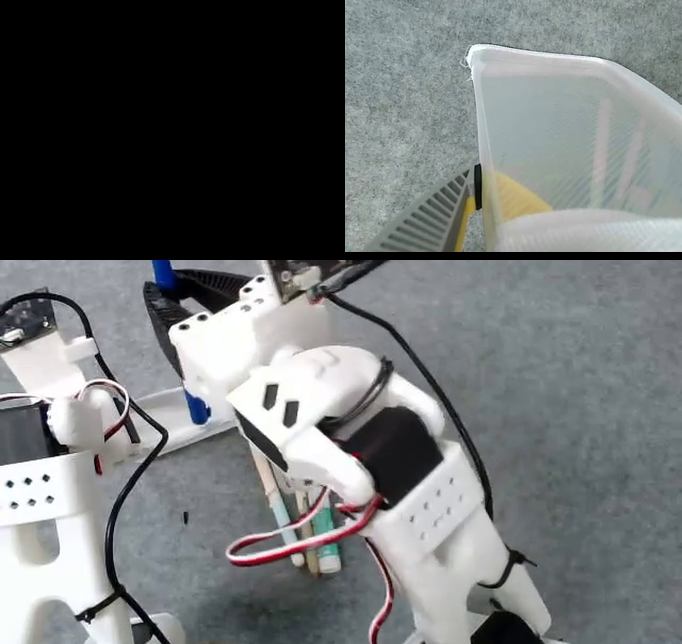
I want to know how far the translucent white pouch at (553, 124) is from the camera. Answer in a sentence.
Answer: Looking through the camera, the translucent white pouch at (553, 124) is about 19.8 cm away.
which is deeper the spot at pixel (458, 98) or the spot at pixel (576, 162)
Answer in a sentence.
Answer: Of the spot at pixel (458, 98) and the spot at pixel (576, 162), the one with the larger depth is the spot at pixel (458, 98).
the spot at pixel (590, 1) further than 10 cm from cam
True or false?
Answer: True.
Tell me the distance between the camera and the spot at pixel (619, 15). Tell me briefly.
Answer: The spot at pixel (619, 15) sits 27.4 cm from the camera.
